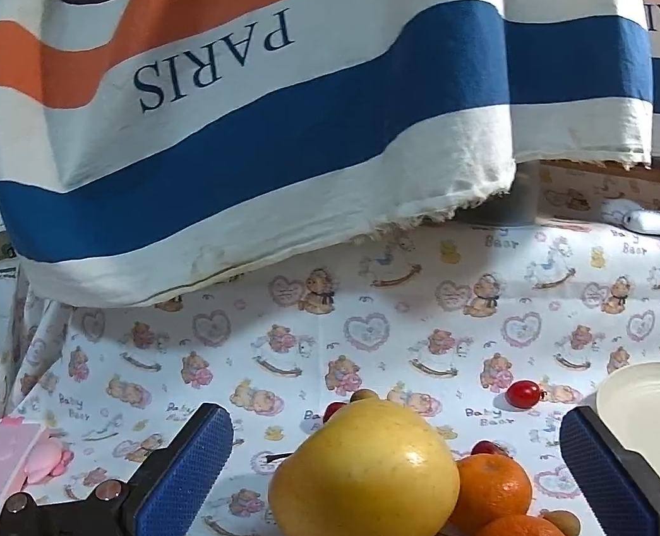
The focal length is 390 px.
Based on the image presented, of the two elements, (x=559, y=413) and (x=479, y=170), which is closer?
(x=479, y=170)

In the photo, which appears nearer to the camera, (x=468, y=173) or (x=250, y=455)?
(x=468, y=173)

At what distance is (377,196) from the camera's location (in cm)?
23.2

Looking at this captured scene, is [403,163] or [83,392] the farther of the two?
[83,392]

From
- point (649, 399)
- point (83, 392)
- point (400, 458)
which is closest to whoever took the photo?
point (400, 458)

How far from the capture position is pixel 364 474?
0.14 meters

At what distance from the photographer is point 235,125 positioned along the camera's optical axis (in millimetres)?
246

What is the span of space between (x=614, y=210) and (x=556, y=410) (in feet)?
0.80

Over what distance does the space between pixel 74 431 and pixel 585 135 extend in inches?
20.07

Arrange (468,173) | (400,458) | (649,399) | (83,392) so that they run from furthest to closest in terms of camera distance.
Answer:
(83,392), (649,399), (468,173), (400,458)

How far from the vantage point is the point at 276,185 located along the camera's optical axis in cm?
24.4

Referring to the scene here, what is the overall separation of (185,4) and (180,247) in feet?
0.60

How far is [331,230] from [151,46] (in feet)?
0.64

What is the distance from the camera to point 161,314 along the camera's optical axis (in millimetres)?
323

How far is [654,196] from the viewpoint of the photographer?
1.182 feet

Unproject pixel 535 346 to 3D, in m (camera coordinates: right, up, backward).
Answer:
(0.178, -0.068, -0.299)

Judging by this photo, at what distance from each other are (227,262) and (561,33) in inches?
11.37

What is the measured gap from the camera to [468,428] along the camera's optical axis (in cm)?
26.5

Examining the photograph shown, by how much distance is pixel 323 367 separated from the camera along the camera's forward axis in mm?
319

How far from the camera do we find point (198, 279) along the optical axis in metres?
0.26

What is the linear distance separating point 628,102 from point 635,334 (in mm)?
225

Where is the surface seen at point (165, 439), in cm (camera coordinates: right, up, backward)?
(-13.9, -13.4, -27.3)

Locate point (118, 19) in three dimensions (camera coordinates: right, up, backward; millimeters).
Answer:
(-171, 190, -221)
